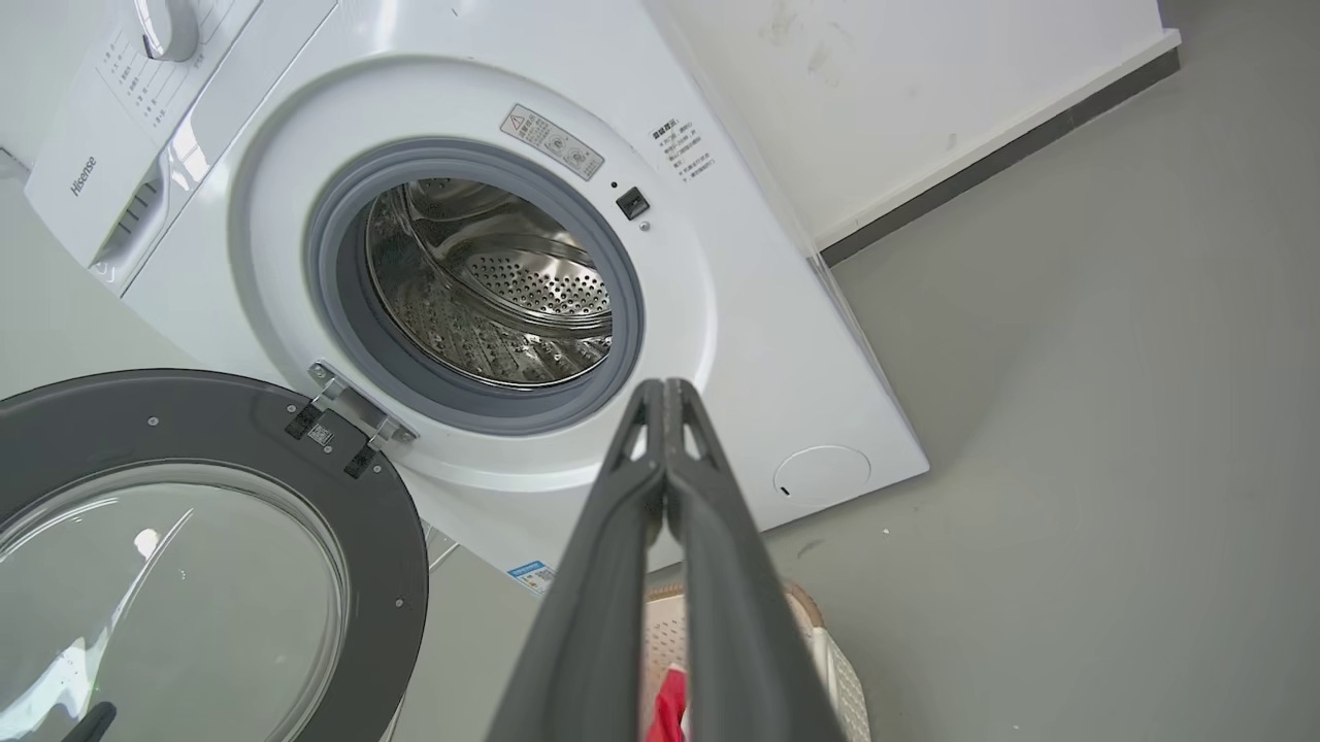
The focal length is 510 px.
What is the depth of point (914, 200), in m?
0.981
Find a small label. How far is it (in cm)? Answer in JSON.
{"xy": [524, 125], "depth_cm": 41.0}
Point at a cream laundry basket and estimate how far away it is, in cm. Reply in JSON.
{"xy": [666, 606], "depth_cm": 56.2}
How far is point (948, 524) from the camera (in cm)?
57.5
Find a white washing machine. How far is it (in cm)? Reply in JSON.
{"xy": [419, 199], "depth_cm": 83.1}
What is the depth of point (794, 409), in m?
0.549
